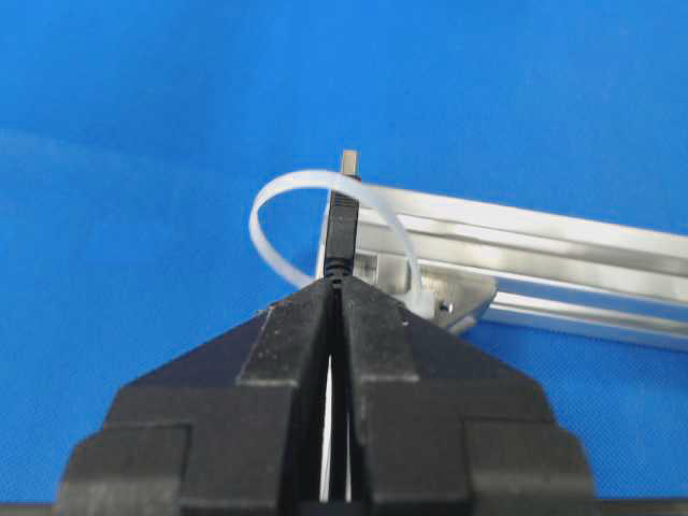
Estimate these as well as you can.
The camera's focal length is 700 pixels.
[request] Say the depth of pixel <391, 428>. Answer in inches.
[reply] Somewhere near 3.2 inches.
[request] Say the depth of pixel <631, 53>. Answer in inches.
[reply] Somewhere near 12.5 inches.
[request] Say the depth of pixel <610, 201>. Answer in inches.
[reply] Somewhere near 10.4 inches.
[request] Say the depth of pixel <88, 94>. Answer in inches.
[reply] Somewhere near 10.8 inches.
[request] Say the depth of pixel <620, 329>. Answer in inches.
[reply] Somewhere near 8.9 inches.
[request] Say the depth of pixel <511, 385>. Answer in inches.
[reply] Somewhere near 3.5 inches.
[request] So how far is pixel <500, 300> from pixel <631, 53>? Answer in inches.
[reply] ~6.5 inches
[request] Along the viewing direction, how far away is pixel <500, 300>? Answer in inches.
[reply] Estimated at 8.8 inches.
